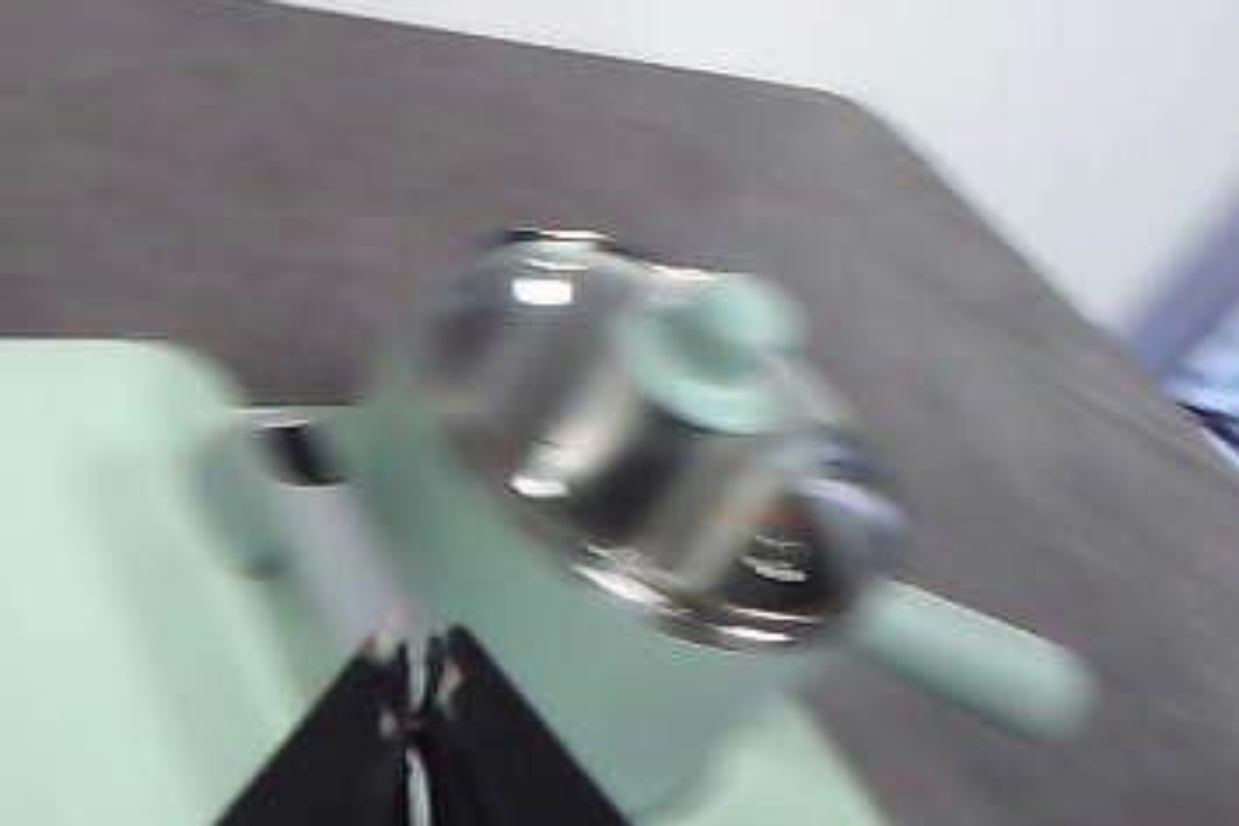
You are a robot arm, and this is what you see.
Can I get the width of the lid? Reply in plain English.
Measured across, the lid comes to 5.8 inches.
